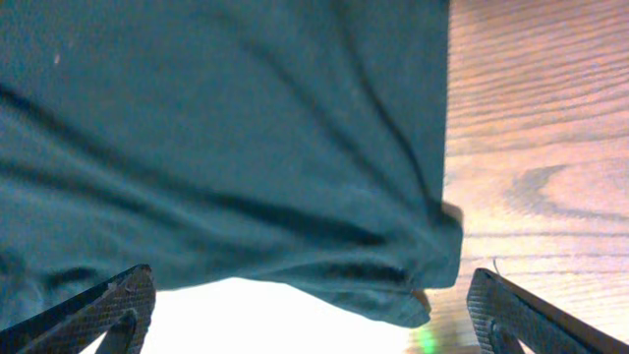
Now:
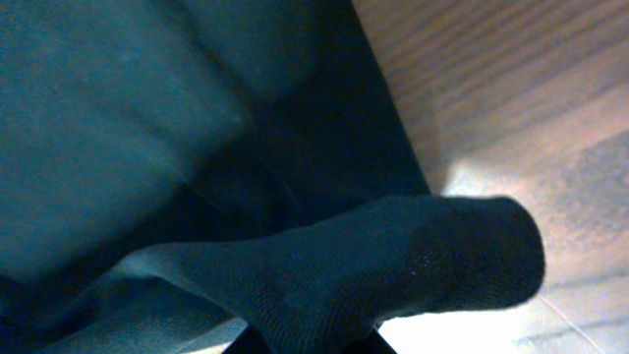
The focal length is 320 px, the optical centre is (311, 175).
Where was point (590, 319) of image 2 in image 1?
[493, 254]
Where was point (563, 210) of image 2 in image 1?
[504, 198]
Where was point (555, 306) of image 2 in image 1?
[480, 244]
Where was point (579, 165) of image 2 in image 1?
[522, 177]
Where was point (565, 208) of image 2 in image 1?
[506, 197]
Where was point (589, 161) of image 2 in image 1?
[527, 176]
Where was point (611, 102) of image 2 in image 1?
[550, 150]
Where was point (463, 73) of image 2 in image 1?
[490, 109]
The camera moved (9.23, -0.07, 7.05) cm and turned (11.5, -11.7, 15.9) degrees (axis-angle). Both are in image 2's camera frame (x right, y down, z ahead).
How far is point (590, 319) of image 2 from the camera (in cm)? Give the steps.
In image 1: (493, 254)
Lens distortion: small
With the camera's turn undone = (493, 254) rotated by (-11.5, 11.7, -15.9) degrees = (638, 268)
Shift in y = 268 - 319 = -51 px
Pixels from centre = 268 - 175 = 93 px
Depth = (focal length * move down - pixels from centre * move ahead) / shift = (320 * (-0.07) - 93 * 7.05) / (-51) = (-22.4 - 655.65) / (-51) = -678.05 / (-51) = 13.3 cm
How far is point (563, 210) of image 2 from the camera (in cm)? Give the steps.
In image 1: (504, 198)
Lens distortion: small
With the camera's turn undone = (504, 198) rotated by (-11.5, 11.7, -15.9) degrees = (620, 198)
Shift in x = 620 - 563 = 57 px
Pixels from centre = 620 - 311 = 309 px
Depth = (focal length * move right - pixels from centre * move ahead) / shift = (320 * 9.23 - 309 * 7.05) / 57 = (2953.6 - 2178.45) / 57 = 775.15 / 57 = 13.6 cm
